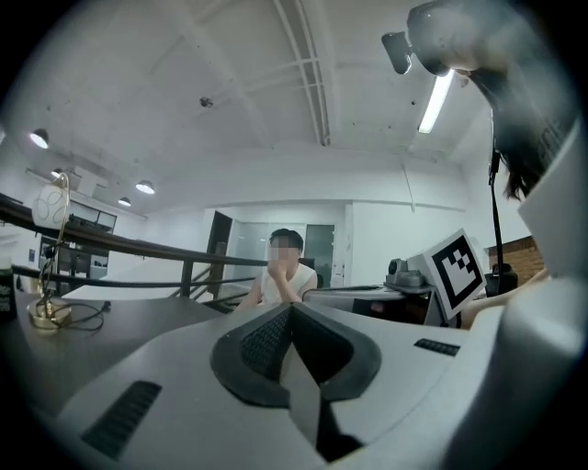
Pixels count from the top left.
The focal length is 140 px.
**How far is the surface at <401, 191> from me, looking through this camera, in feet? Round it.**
About 6 ft

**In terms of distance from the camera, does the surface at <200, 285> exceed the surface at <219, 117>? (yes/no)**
No

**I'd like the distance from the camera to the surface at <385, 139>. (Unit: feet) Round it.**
About 7 ft

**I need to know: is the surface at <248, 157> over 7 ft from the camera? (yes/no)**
Yes

